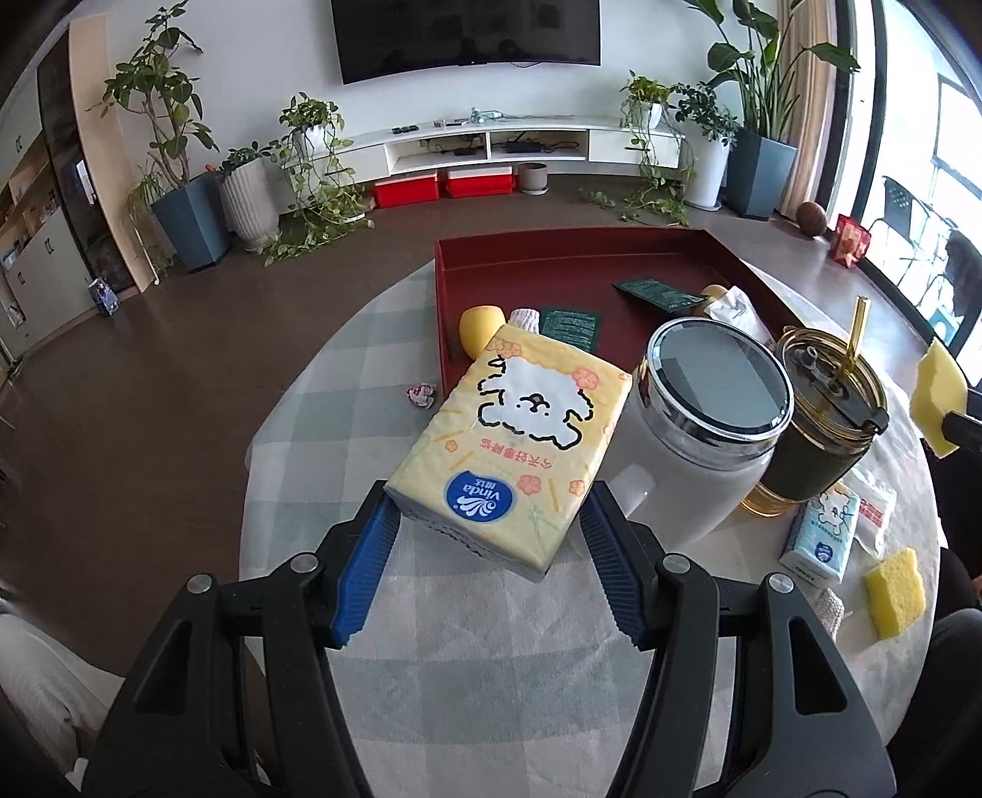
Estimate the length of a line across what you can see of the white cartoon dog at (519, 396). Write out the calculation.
Actual size ≈ 3.7 cm
Opposite edges: (478, 384), (590, 419)
Size in the image = √((590 - 478)² + (419 - 384)²) = 117 px
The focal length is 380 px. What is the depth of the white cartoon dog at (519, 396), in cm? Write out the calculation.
Distance from the camera = focal length · actual size / size in the image = 380 · 3.7 / 117 = 12.0 cm
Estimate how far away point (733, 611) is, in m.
0.059
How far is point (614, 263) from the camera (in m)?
0.414
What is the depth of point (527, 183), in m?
1.731
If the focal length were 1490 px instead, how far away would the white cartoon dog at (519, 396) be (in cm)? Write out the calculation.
Distance from the camera = focal length · actual size / size in the image = 1490 · 3.7 / 117 = 47.1 cm
